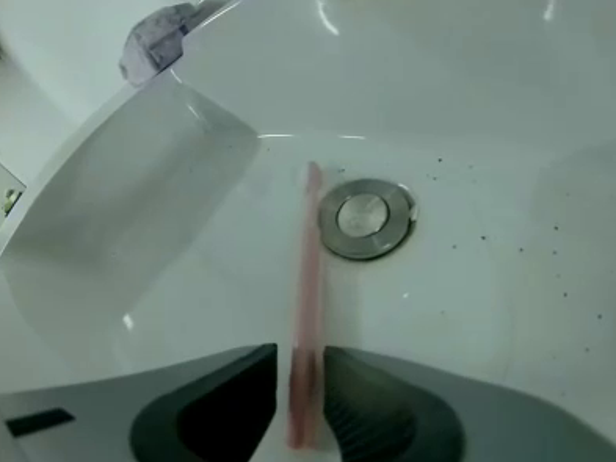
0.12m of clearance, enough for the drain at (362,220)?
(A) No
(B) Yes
B
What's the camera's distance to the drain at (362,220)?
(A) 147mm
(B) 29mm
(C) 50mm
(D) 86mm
A
